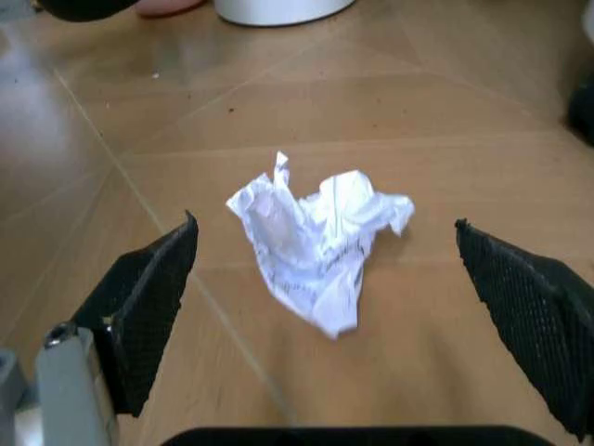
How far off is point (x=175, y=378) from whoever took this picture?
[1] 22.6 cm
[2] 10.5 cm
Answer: [1] 22.6 cm
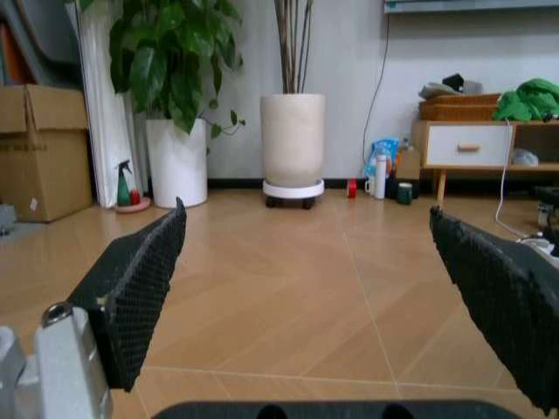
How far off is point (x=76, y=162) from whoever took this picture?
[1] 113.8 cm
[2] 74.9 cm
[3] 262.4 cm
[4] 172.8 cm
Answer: [4] 172.8 cm
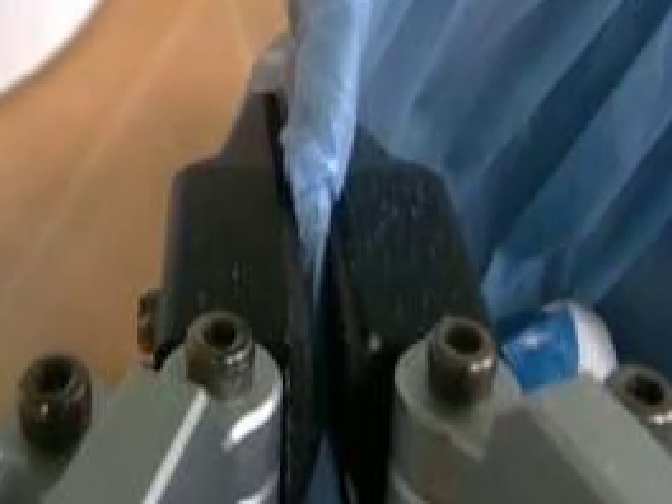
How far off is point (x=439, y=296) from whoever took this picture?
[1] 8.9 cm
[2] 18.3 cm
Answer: [1] 8.9 cm
